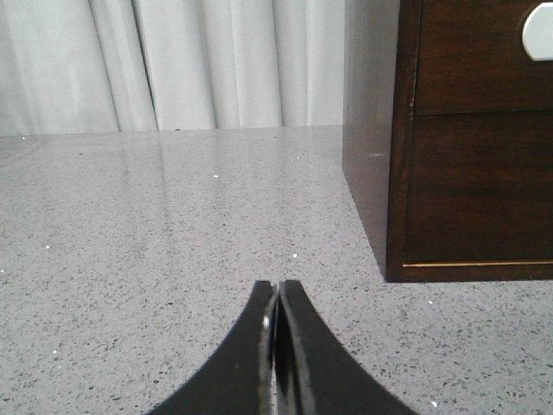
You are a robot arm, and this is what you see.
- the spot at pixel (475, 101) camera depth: 251 millimeters
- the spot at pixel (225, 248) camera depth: 356 millimeters
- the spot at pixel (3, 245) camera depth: 385 millimeters
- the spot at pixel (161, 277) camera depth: 319 millimeters
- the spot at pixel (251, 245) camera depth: 357 millimeters
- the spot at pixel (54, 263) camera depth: 350 millimeters
